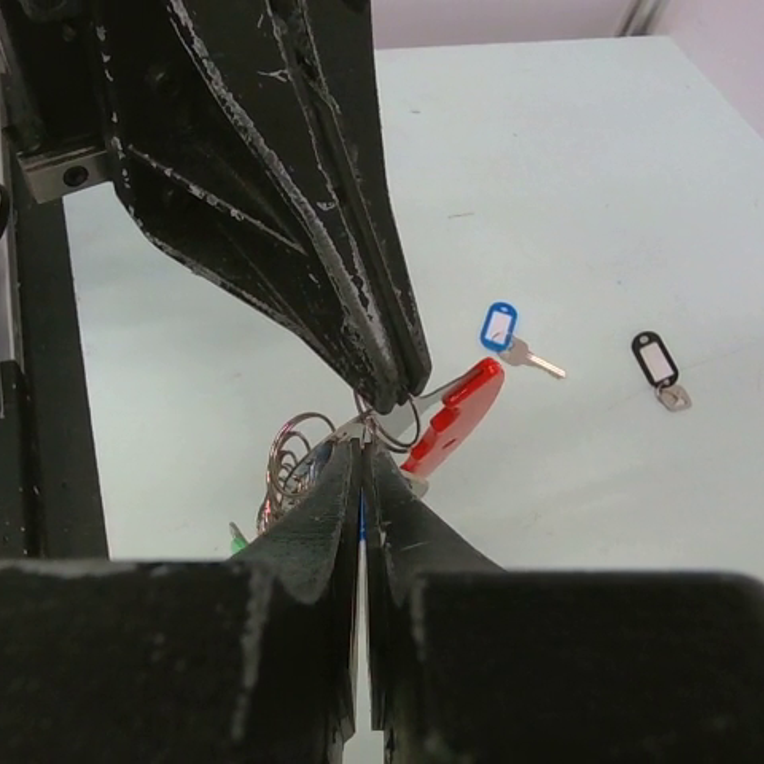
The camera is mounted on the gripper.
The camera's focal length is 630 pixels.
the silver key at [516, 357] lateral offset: Right 4.4 inches.
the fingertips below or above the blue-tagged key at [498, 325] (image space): Below.
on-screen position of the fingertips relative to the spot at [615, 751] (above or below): Above.
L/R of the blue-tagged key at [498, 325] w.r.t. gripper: Right.
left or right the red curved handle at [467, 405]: Right.
